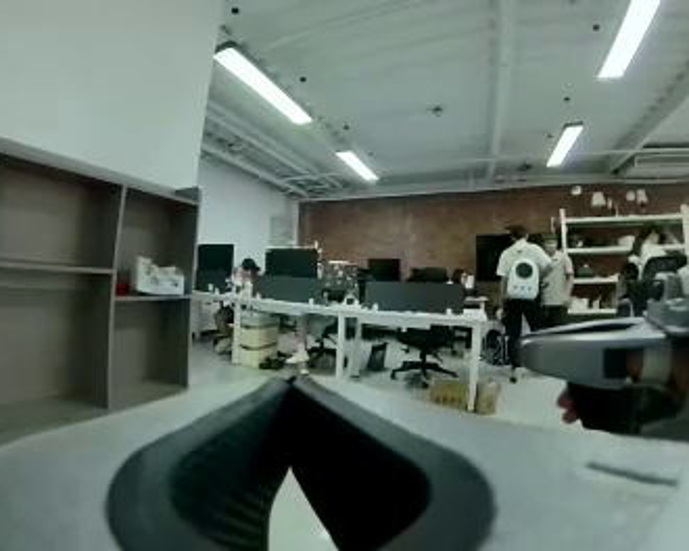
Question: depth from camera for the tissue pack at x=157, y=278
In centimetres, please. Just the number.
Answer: 74

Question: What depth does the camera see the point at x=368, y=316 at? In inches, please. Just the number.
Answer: 105

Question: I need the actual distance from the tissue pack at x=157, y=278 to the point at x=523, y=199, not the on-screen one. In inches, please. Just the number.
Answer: 206

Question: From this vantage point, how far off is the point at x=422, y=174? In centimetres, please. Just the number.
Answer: 468

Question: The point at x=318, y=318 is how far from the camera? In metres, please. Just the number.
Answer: 3.50

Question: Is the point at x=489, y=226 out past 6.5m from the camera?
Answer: No

